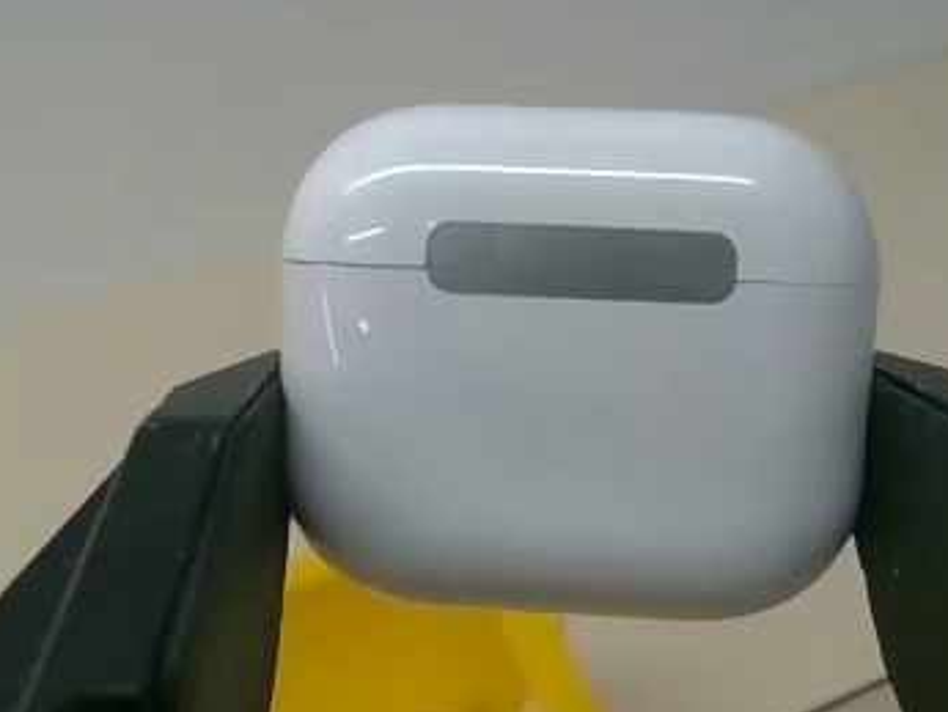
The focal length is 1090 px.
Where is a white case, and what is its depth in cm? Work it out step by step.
Location: (578, 334)
Endpoints: (284, 353), (869, 369)
Size in the image = √((869 − 284)² + (369 − 353)²) = 585 px
Actual size ≈ 4.8 cm
Depth = focal length × actual size / size in the image = 1090 × 4.8 / 585 = 8.9 cm
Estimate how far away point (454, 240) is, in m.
0.09
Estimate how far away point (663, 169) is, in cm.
8.6
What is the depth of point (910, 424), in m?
0.09
